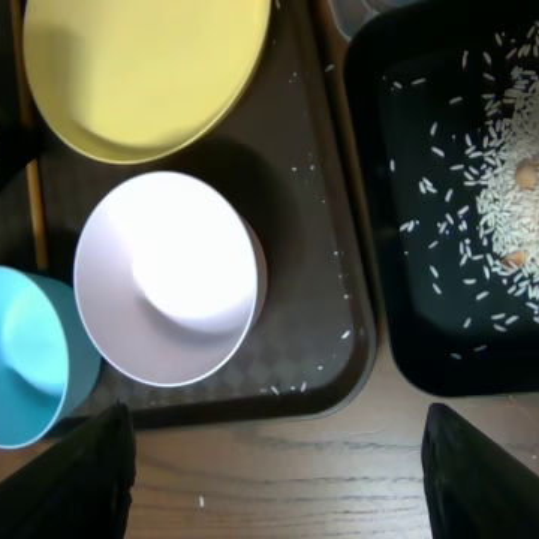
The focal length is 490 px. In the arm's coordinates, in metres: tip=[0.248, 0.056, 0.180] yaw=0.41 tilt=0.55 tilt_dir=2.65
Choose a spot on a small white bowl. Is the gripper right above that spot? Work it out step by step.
Small white bowl: pixel (168, 259)
Spot straight below the gripper: (390, 333)
Error right in the picture ≈ -0.142 m
Error up in the picture ≈ 0.038 m
Picture right, in the arm's axes = (cos(yaw), sin(yaw)) = (cos(0.41), sin(0.41)) = (0.917, 0.399)
Picture up, in the arm's axes = (-sin(yaw), cos(yaw)) = (-0.399, 0.917)
Move = error right × picture right + error up × picture up = -0.142 × (0.917, 0.399) + 0.038 × (-0.399, 0.917) = (-0.145, -0.022) m
Goal = tip + move = (0.248, 0.056) + (-0.145, -0.022) = (0.103, 0.034) m
Length of the move = √((-0.145)² + (-0.022)²) = 0.147 m
Lined up (within 0.02 m)? 0.147 ≥ 0.02, so no
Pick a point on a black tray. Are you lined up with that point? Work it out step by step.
Black tray: pixel (407, 47)
Spot straight below the gripper: (390, 333)
Error right in the picture ≈ 0.007 m
Error up in the picture ≈ 0.150 m
Picture right, in the arm's axes = (cos(yaw), sin(yaw)) = (cos(0.41), sin(0.41)) = (0.917, 0.399)
Picture up, in the arm's axes = (-sin(yaw), cos(yaw)) = (-0.399, 0.917)
Move = error right × picture right + error up × picture up = 0.007 × (0.917, 0.399) + 0.150 × (-0.399, 0.917) = (-0.053, 0.140) m
Goal = tip + move = (0.248, 0.056) + (-0.053, 0.140) = (0.195, 0.196) m
Length of the move = √((-0.053)² + 0.140²) = 0.150 m
Lined up (within 0.02 m)? 0.150 ≥ 0.02, so no
